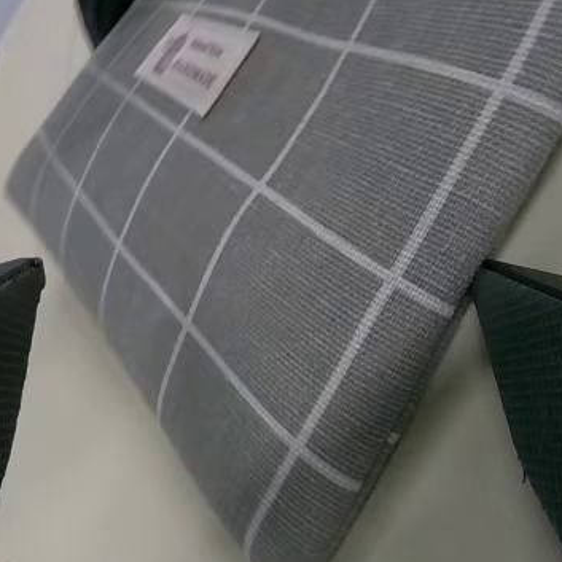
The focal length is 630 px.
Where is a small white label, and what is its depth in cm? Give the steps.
Location: (196, 66)
Opposite edges: (169, 96), (219, 23)
Span in the image = sqrt((219 - 169)^2 + (96 - 23)^2) = 88 px
Real span ≈ 2.4 cm
Distance = focal length * real span / span in the image = 630 * 2.4 / 88 = 17.2 cm
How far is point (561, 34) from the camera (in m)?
0.09
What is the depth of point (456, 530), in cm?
9.0
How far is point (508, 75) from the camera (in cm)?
9.6
